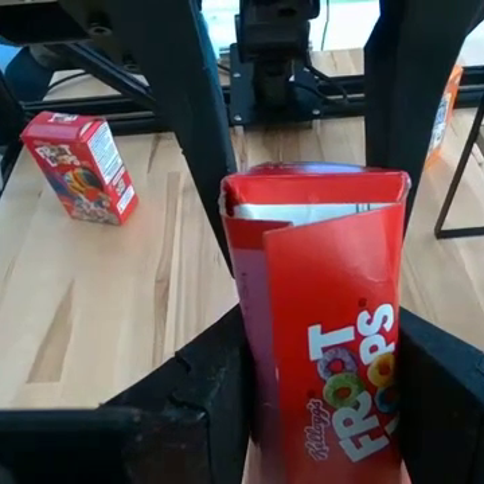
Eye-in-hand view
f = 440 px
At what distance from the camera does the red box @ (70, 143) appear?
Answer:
The camera is 16.9 inches from the red box @ (70, 143).
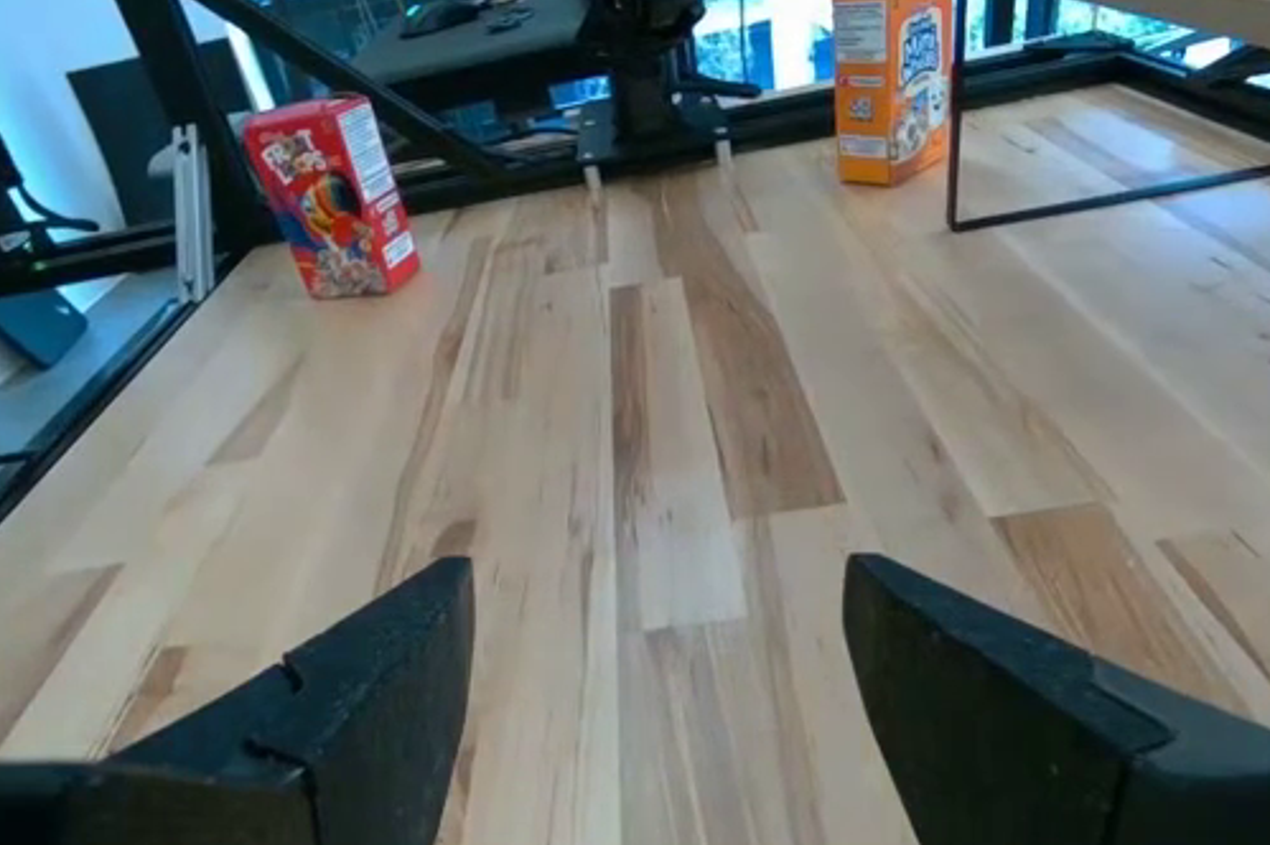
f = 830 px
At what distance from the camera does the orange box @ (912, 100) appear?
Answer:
The camera is 21.1 inches from the orange box @ (912, 100).
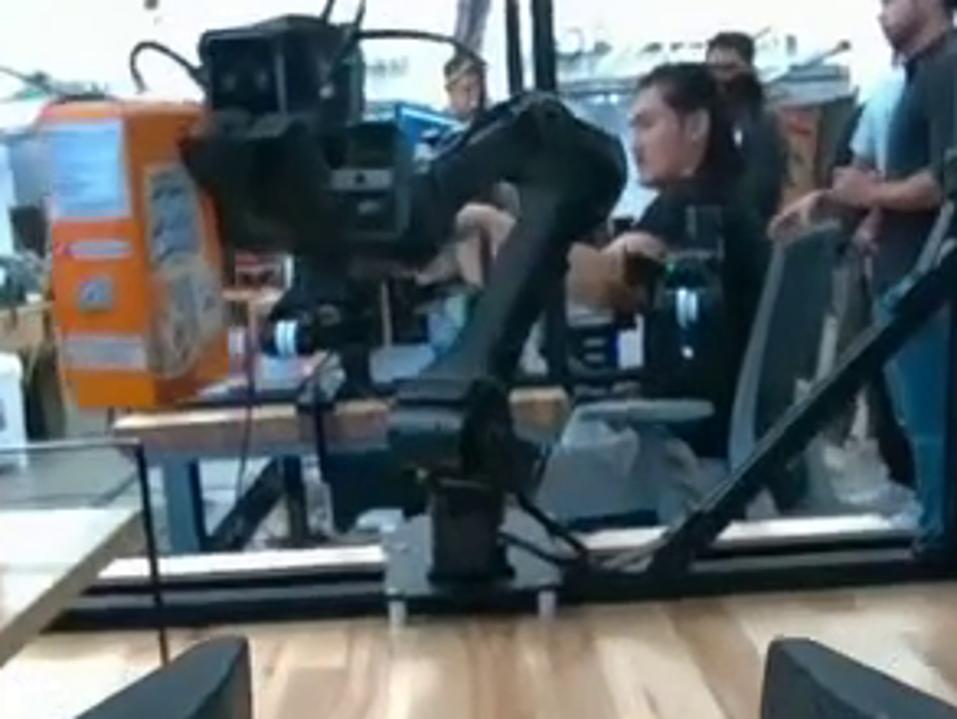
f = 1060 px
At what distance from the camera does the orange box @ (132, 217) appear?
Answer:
The camera is 16.5 inches from the orange box @ (132, 217).
